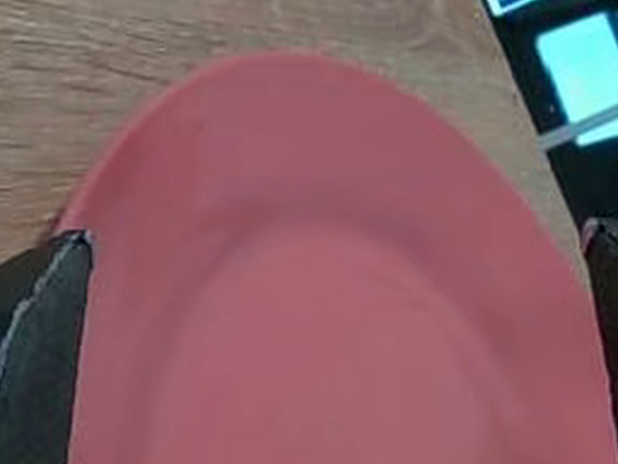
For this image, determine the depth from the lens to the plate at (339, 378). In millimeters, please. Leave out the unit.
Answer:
197
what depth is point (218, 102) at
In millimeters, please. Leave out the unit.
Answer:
172
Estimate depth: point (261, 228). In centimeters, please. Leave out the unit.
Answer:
18.6
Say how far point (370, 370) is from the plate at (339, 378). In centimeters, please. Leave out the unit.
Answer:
1.1
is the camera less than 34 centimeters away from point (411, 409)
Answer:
Yes.
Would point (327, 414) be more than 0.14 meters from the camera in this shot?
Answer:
Yes.
